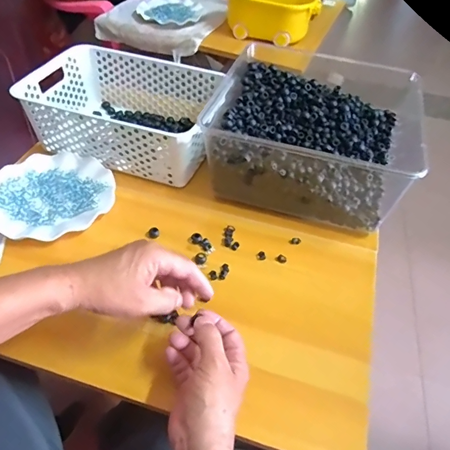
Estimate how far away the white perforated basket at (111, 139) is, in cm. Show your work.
Opposite edges: (9, 88), (203, 134)
Real size ≈ 34.3 cm
Size in pixels = √((203 - 9)² + (134 - 88)²) = 199 px
Focal length ≈ 400 px
Depth = focal length · real size / size in pixels = 400 · 34.3 / 199 = 68.9 cm
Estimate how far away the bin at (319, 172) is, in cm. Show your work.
Opposite edges: (198, 119), (423, 119)
Real size ≈ 35.8 cm
Size in pixels = 423 - 198 = 225 px
Depth = focal length · real size / size in pixels = 400 · 35.8 / 225 = 63.6 cm
